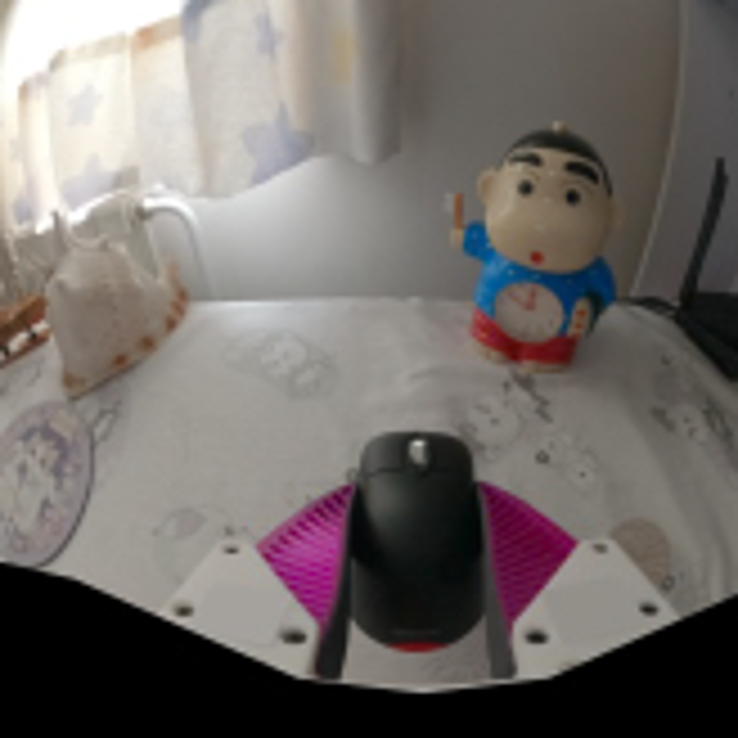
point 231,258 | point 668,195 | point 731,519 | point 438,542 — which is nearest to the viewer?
point 438,542

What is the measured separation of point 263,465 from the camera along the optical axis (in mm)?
311

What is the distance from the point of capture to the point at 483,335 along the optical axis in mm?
380

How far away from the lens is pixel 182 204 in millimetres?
601

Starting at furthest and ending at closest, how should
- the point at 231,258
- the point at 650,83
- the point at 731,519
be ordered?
1. the point at 231,258
2. the point at 650,83
3. the point at 731,519

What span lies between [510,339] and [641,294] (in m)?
0.47

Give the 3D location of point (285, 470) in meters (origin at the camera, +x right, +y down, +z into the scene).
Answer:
(-0.068, 0.082, 0.307)

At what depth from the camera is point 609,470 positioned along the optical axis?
0.27 meters

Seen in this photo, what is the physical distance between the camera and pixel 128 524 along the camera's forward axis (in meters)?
0.26

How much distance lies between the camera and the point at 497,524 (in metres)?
0.12

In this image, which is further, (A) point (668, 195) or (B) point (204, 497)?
(A) point (668, 195)

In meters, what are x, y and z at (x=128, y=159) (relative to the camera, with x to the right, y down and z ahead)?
(-0.491, -0.384, 0.573)

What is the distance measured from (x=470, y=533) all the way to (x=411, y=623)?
0.04m

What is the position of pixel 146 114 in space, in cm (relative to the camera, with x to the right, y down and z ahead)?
(-37.1, -37.8, 43.9)

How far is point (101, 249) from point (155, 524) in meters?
0.31

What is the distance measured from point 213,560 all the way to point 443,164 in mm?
616

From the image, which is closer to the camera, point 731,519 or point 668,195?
point 731,519

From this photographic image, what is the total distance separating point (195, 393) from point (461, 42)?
0.58 m

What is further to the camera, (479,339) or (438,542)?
(479,339)

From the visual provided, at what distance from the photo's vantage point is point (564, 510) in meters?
0.26

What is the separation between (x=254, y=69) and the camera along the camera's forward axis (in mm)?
388

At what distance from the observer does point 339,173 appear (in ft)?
1.94

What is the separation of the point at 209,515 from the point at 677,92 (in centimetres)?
82.8
